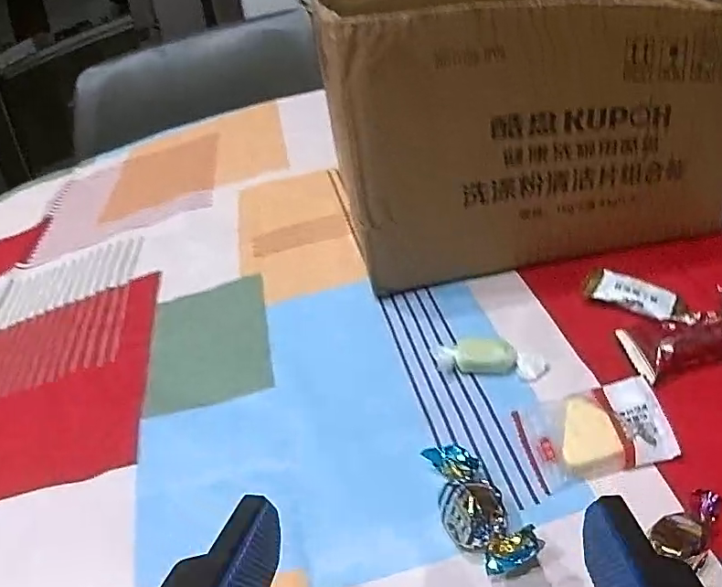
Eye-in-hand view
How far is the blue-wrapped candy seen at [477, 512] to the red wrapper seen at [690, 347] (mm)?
131 mm

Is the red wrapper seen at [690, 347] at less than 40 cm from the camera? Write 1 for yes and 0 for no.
1

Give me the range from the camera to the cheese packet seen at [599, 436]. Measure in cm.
20.0 cm

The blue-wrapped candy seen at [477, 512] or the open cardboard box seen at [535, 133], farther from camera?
the open cardboard box

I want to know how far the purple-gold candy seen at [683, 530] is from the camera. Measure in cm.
15.6 cm

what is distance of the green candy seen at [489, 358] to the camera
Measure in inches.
9.7 in

